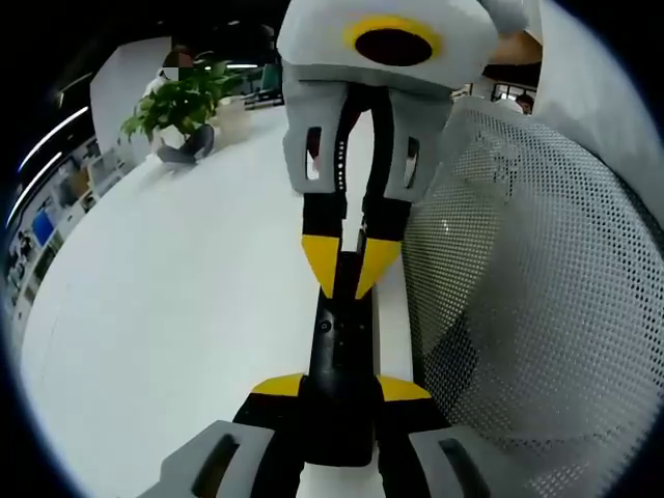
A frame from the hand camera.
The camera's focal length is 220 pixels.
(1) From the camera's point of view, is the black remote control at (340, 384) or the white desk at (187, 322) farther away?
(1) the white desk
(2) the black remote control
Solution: (1)
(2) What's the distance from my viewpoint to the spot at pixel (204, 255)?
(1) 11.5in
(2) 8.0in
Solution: (2)
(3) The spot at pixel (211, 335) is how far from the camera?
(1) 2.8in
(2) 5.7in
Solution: (2)
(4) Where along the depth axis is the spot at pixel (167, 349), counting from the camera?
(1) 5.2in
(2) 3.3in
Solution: (1)
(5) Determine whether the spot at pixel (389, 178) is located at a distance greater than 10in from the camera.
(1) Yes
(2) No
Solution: (2)
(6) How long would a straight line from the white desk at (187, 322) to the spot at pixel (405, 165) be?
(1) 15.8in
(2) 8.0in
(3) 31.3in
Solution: (2)
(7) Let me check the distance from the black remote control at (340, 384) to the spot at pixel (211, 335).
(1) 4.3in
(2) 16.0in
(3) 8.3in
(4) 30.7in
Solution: (1)
